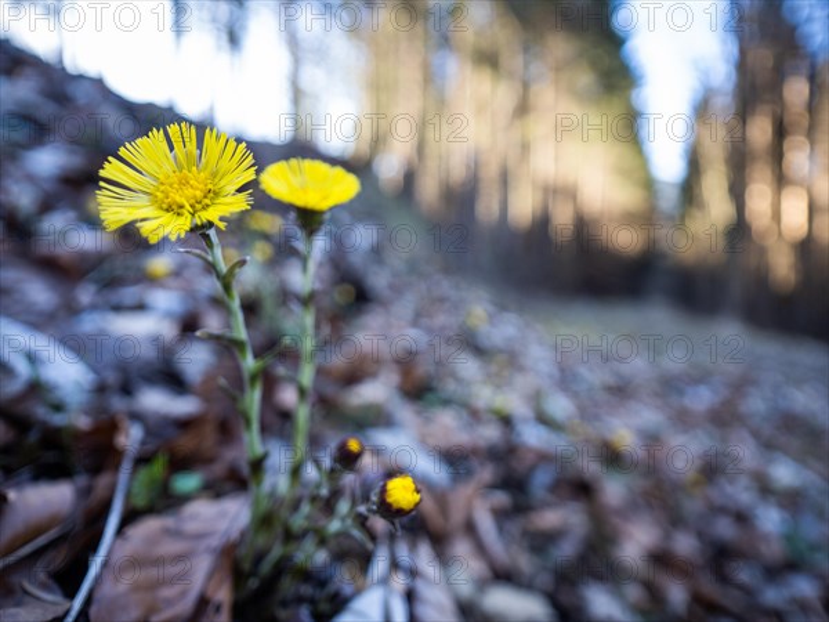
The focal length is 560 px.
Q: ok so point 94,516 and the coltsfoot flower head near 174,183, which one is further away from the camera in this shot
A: point 94,516
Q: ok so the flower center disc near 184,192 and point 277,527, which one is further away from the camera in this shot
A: point 277,527
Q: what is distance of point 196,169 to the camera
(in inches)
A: 3.8
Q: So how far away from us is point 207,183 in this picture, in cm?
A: 9.4
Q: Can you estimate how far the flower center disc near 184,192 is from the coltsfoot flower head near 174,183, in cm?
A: 0.3
